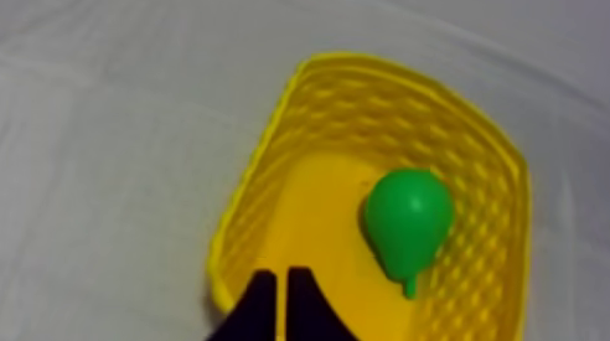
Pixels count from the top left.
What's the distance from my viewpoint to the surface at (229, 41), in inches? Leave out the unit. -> 16.7
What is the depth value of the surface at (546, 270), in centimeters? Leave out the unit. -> 39.8
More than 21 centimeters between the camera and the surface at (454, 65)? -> yes
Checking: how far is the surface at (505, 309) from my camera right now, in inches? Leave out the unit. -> 10.4
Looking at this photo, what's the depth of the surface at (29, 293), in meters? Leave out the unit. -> 0.266
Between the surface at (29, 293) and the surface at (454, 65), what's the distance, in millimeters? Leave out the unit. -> 457
